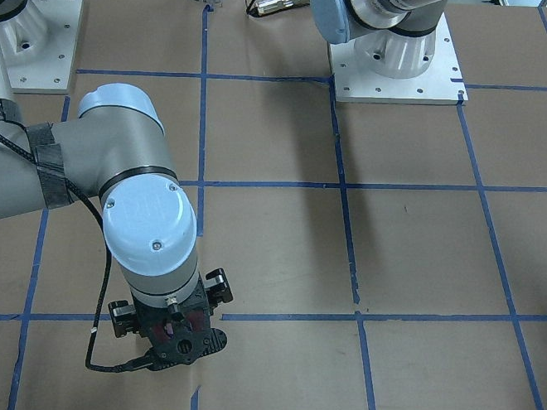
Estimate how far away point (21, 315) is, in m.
0.839
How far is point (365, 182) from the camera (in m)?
0.988
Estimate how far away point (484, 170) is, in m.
1.013
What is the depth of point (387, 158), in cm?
101.9
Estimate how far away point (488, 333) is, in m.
0.861
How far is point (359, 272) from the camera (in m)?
0.902
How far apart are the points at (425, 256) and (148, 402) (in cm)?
48.3
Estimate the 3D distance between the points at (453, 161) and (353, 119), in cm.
19.2
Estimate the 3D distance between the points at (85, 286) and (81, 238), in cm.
8.3
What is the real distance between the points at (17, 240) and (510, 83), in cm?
94.3
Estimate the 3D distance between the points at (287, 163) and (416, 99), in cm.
29.2
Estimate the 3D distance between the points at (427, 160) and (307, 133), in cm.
21.8
